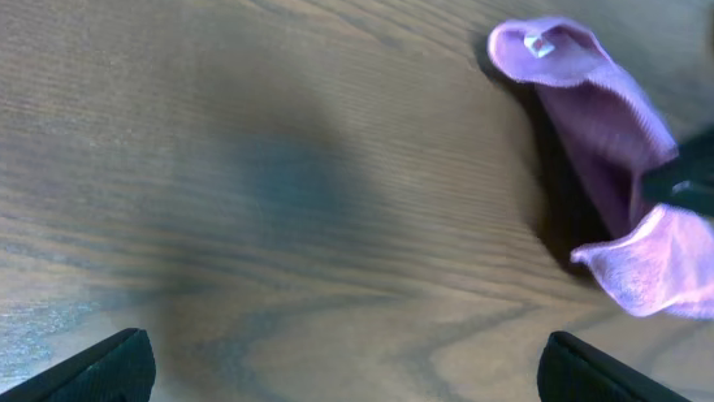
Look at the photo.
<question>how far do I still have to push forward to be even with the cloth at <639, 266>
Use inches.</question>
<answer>Close to 5.8 in.</answer>
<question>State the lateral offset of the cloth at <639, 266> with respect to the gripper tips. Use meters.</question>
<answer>That's 0.186 m to the right.</answer>
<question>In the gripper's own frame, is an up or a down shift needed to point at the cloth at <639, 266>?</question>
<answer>Move the gripper down.</answer>
